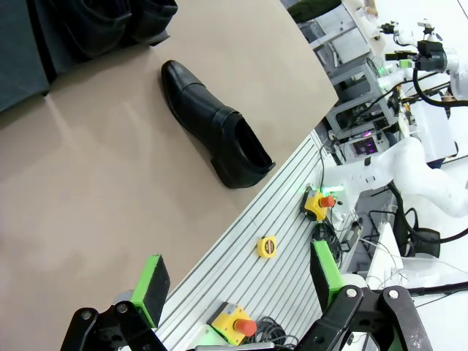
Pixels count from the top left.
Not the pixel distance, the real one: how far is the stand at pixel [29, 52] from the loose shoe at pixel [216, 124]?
Approx. 30.7 centimetres
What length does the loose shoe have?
Approx. 27.3 centimetres
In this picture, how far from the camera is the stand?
Approx. 23.7 centimetres
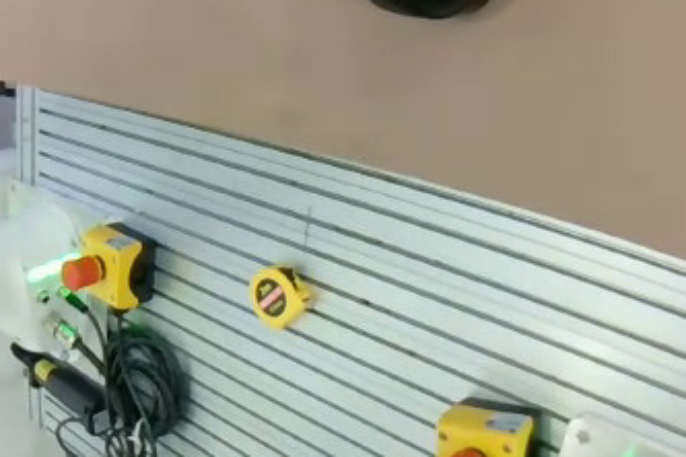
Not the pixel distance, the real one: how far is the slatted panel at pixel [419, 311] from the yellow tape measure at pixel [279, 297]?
Approx. 14.8 centimetres
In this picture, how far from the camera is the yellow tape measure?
Approx. 73.7 centimetres
